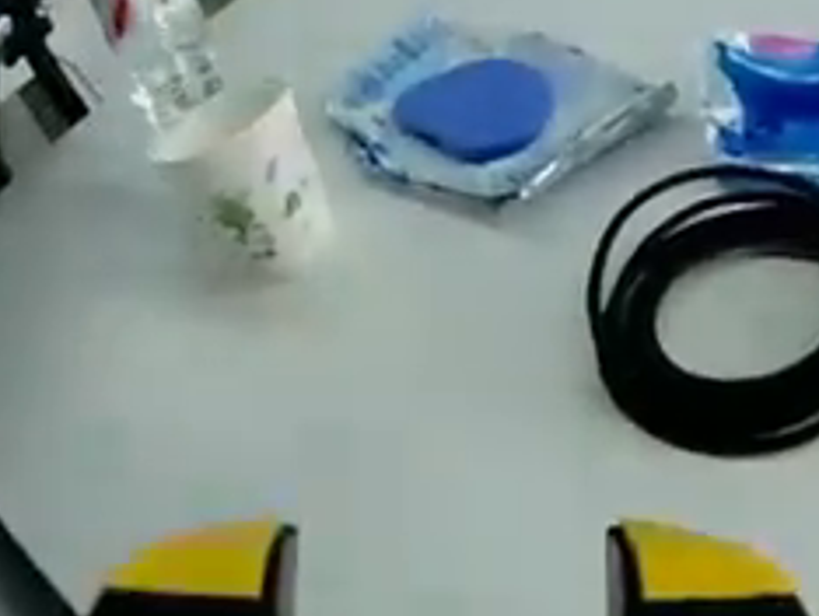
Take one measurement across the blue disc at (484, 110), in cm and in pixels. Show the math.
Real size: about 8.2 cm
Edges: (409, 135), (552, 88)
Apparent size = sqrt((552 - 409)^2 + (135 - 88)^2) = 151 px
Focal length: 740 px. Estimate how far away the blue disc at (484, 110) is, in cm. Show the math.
Depth = focal length * real size / apparent size = 740 * 8.2 / 151 = 40.2 cm
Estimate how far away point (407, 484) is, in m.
0.235
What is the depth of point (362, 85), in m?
0.467
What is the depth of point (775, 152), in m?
0.286
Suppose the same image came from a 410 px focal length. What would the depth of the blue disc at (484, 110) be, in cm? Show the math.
Depth = focal length * real size / apparent size = 410 * 8.2 / 151 = 22.3 cm
